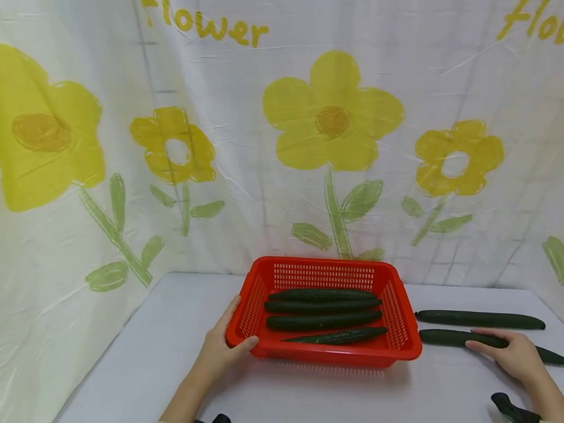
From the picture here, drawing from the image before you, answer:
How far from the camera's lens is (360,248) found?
0.70 metres

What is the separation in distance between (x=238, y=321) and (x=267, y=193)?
30.1 centimetres

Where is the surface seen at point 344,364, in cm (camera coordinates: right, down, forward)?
(11.6, 31.3, 50.6)

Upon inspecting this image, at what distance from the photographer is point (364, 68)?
1.618 ft

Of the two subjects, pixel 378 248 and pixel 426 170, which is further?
pixel 378 248

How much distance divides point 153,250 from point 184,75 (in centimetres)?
46.6

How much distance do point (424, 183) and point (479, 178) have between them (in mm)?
112

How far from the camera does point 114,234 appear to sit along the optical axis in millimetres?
586

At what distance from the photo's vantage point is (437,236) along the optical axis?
0.64m

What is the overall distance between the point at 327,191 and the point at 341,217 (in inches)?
3.80

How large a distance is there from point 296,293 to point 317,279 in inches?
2.55

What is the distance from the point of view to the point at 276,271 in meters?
0.69

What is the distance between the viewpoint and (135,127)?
57.7 cm

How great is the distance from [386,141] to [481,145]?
191 millimetres

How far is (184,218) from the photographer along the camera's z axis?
68.8 cm

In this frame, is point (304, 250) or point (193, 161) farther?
point (304, 250)

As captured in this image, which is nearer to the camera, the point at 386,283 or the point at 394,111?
the point at 394,111

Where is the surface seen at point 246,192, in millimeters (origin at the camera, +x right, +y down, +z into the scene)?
(-81, -48, 645)

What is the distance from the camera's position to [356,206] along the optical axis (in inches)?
25.31

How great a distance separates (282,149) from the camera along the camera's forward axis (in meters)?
0.58

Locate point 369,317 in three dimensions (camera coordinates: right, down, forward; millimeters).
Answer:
(198, 264, 612)
